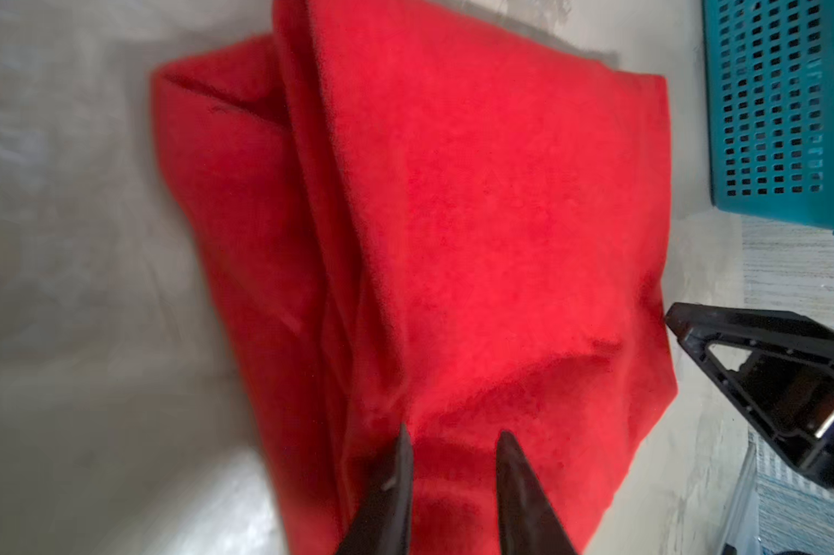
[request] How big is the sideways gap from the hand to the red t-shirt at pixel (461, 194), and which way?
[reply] right by 0.004m
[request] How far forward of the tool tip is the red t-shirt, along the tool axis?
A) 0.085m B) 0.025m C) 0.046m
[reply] C
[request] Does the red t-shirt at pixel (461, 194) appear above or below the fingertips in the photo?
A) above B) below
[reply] A
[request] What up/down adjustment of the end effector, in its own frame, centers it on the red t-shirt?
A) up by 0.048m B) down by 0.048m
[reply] A
